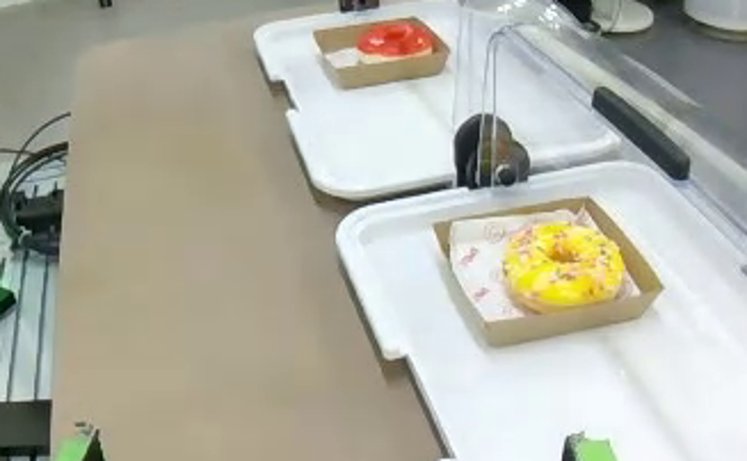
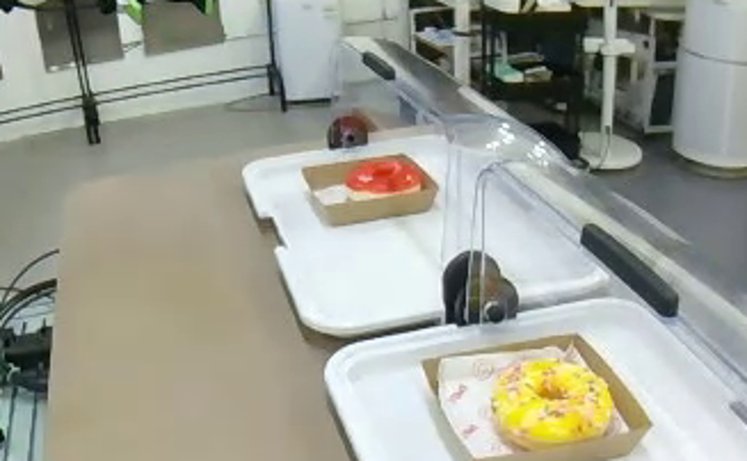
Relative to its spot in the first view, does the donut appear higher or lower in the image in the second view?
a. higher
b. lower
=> b.
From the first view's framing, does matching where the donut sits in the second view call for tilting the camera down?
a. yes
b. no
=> b.
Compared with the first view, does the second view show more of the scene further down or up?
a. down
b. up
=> b.
